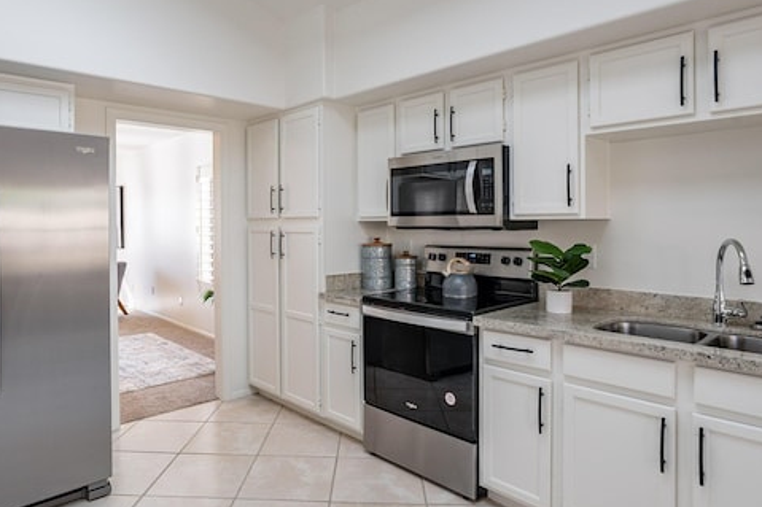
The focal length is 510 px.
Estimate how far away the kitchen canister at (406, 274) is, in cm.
329.7
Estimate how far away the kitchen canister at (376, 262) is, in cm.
336.7
